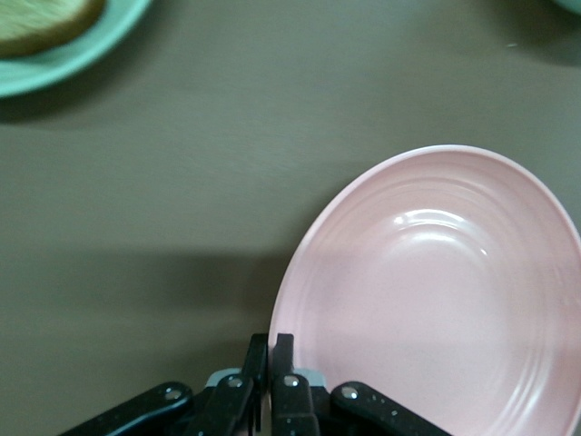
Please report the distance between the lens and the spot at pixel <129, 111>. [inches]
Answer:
7.3 in
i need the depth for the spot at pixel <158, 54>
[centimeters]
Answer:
18.5 cm
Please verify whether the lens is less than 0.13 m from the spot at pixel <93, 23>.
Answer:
No
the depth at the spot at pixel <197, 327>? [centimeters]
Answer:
19.3 cm
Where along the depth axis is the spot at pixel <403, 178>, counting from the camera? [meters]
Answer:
0.175 m
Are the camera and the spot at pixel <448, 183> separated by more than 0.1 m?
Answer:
Yes
